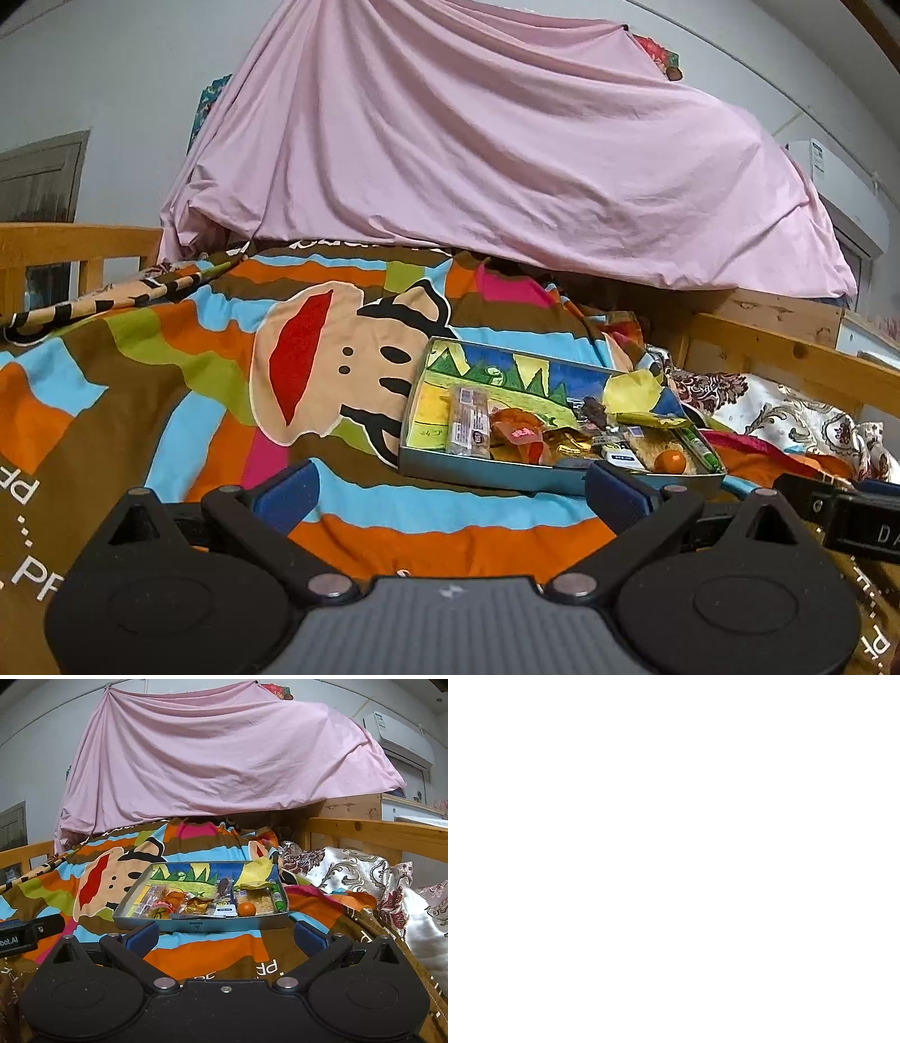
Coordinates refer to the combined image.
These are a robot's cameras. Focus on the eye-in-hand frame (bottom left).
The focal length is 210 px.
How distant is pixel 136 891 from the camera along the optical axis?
0.497 meters

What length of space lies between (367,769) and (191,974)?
0.817 meters

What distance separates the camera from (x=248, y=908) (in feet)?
1.186

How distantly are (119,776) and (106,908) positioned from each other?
70.2 cm

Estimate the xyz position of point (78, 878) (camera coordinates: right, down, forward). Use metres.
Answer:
(-0.458, 0.020, 0.530)

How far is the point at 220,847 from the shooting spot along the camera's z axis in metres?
0.644

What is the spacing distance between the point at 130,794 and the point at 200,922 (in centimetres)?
73.1

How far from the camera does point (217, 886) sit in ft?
1.743

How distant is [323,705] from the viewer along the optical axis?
626 mm

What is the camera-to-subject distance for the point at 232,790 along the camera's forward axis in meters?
0.718

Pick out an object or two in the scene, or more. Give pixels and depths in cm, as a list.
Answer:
- cartoon blanket (112,875): 55.0 cm
- small orange (246,909): 36.2 cm

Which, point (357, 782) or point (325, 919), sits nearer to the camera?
point (325, 919)

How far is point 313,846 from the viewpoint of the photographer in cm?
74.8

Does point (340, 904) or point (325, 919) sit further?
point (325, 919)

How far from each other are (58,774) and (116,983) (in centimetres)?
155.4

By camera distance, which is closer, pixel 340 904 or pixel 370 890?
pixel 340 904

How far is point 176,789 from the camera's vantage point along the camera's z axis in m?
0.765

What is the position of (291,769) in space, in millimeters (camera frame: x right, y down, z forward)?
(230, -365, 660)
